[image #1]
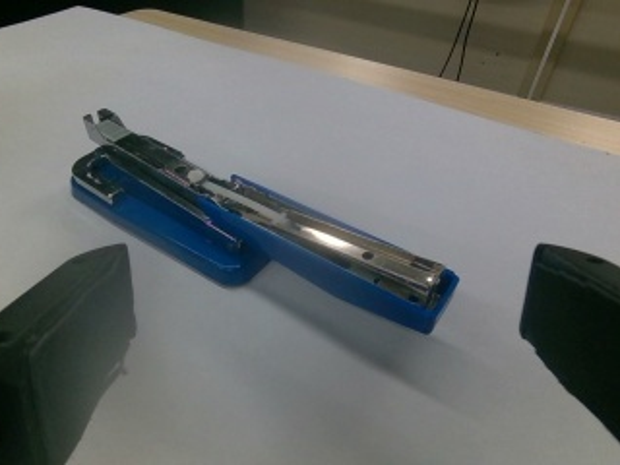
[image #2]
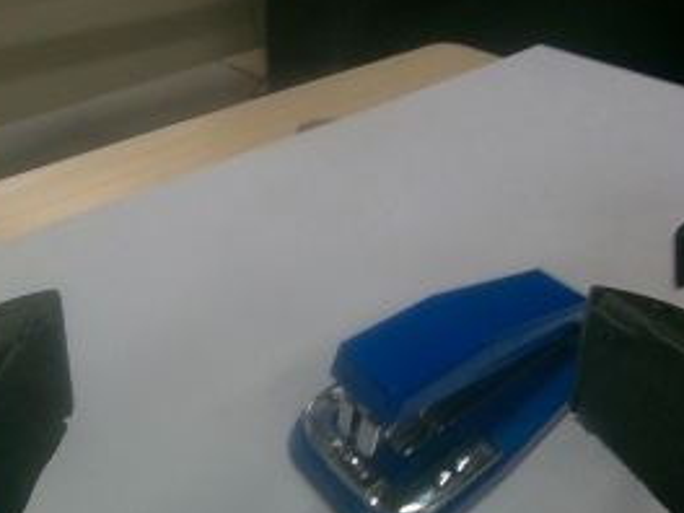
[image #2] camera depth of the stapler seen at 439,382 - 16.0 cm
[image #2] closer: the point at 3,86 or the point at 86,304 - the point at 86,304
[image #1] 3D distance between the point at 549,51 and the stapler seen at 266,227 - 134.7 cm
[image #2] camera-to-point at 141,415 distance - 19.8 cm
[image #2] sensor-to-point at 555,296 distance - 21.4 cm
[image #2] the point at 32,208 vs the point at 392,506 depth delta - 16.1 cm
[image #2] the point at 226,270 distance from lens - 26.7 cm
